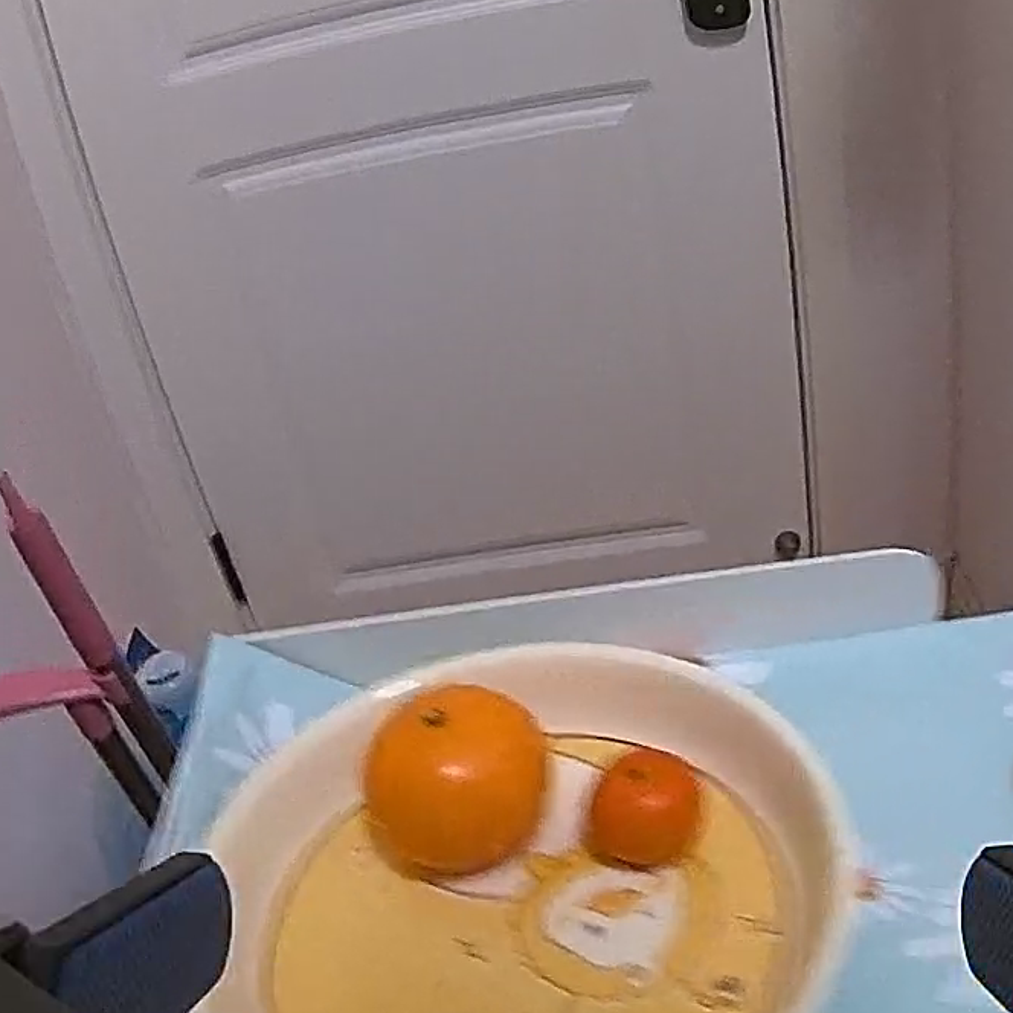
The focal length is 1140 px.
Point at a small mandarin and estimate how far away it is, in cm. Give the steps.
Position in the image: (644, 807)
Opposite edges: (633, 868), (663, 751)
Span in pixels = sqrt((663 - 633)^2 + (868 - 751)^2) = 121 px
Real span: about 3.7 cm
Distance from the camera = focal length * real span / span in pixels = 1140 * 3.7 / 121 = 34.9 cm
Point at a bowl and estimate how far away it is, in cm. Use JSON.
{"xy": [809, 815], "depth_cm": 33.4}
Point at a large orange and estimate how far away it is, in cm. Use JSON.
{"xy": [453, 777], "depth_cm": 34.0}
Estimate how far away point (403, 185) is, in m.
1.176
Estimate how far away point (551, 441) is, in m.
1.381
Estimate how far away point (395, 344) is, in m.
1.291
